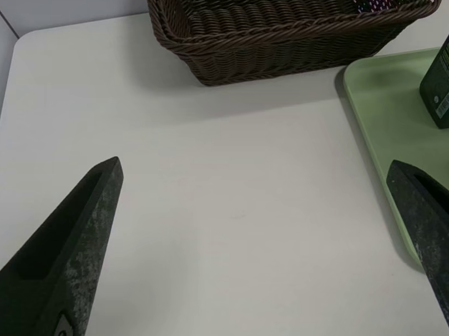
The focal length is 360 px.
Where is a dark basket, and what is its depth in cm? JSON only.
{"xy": [282, 36], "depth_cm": 34.4}
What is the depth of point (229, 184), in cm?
38.2
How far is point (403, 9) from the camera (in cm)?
35.1
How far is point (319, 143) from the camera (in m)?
0.40
